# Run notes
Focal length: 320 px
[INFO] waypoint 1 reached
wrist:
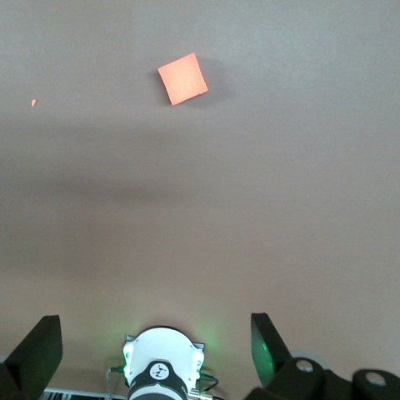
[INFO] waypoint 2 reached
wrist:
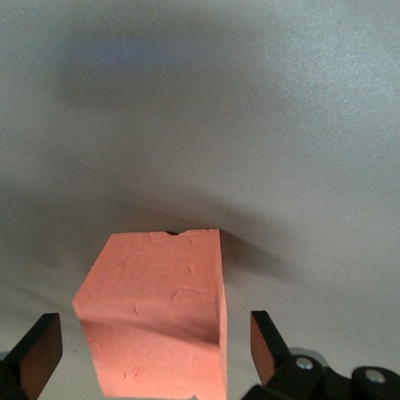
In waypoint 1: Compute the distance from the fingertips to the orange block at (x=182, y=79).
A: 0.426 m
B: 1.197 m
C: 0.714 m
A: 0.426 m
